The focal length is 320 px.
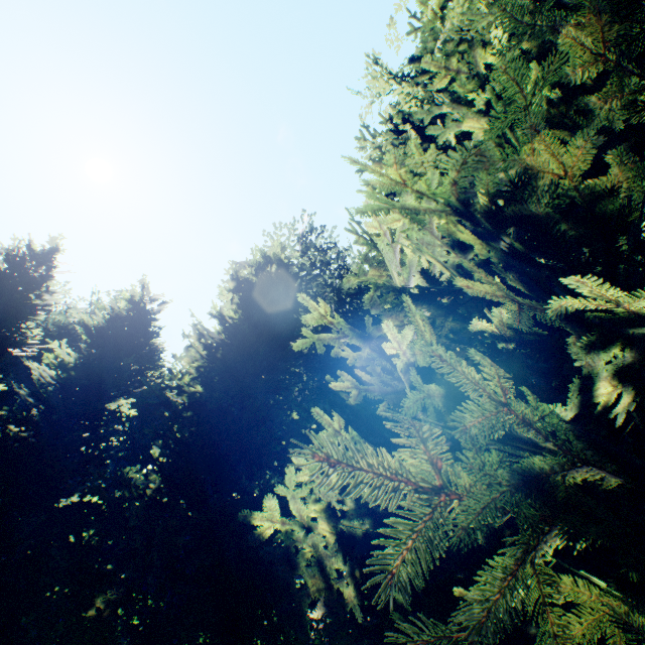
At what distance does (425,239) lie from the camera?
4133mm

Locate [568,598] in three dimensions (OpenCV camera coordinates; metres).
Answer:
(1.26, 1.40, 1.64)

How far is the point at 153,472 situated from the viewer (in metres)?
9.57

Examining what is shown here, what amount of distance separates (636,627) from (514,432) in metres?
1.35

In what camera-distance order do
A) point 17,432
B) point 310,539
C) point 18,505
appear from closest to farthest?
point 310,539 → point 18,505 → point 17,432

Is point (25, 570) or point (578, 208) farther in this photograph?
point (25, 570)

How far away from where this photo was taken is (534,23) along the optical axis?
3.42 m

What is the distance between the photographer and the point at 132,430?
32.7 m

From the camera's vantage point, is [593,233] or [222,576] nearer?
[593,233]

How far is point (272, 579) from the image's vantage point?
868cm

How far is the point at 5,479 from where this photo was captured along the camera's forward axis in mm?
9039

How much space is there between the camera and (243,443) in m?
9.55

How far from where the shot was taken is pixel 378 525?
4.68 metres

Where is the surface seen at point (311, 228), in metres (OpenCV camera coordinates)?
(-0.80, -7.10, 24.30)

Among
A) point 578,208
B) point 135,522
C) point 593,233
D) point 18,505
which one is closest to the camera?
point 593,233

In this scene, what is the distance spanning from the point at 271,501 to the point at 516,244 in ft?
15.3

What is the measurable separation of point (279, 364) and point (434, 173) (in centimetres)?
1045

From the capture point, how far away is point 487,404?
198 centimetres

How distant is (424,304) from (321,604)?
24.6 metres

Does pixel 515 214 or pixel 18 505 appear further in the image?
pixel 18 505

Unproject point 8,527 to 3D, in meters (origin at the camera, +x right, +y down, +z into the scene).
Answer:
(-7.90, 5.16, 8.12)

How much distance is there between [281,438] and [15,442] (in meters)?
7.38

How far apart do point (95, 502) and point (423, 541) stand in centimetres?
1229
